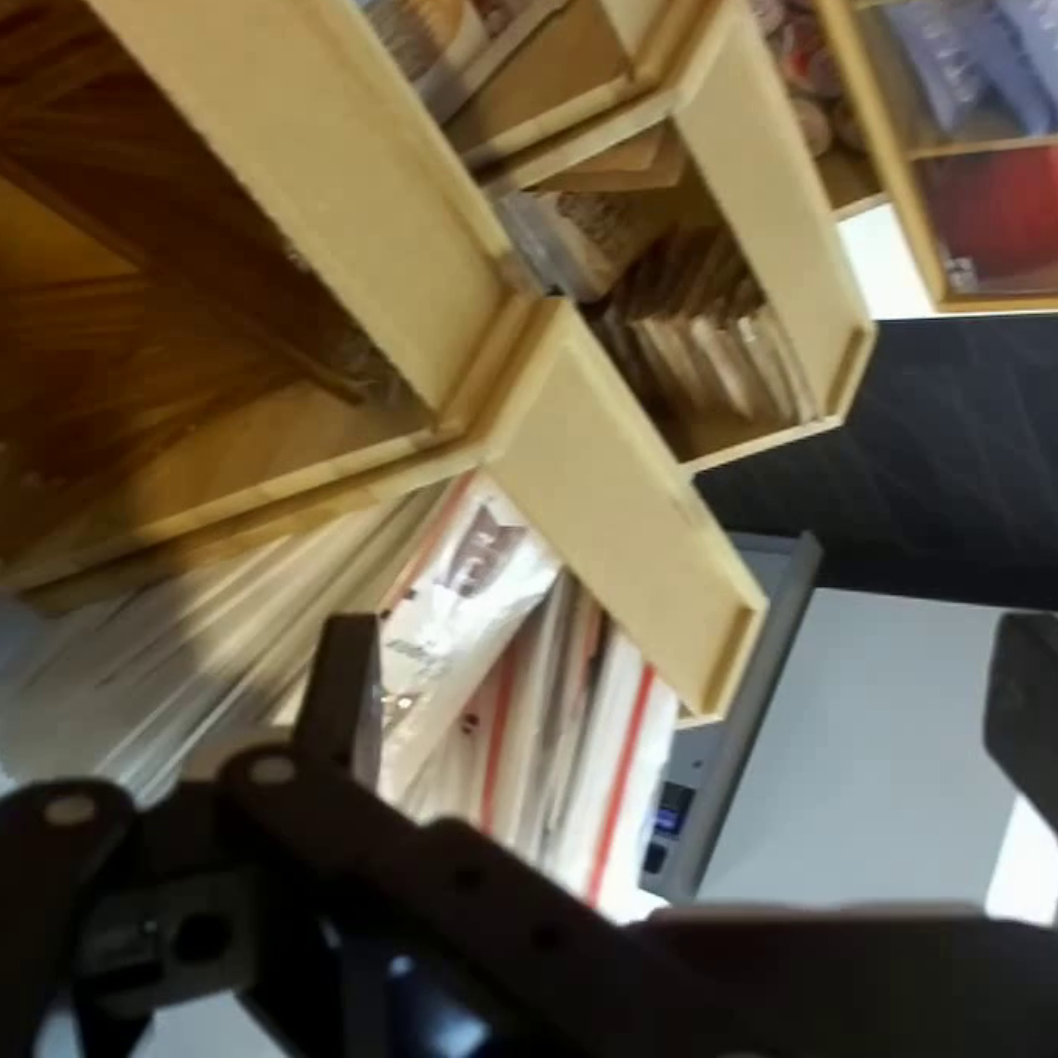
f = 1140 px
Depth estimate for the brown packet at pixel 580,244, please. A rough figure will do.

Close to 433 mm.

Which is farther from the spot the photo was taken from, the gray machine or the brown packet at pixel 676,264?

The gray machine, by depth.

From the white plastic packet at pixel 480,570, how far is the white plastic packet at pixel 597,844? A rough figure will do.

Somewhere around 95 mm.

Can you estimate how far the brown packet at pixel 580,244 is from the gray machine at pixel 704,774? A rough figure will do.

About 2412 mm apart.

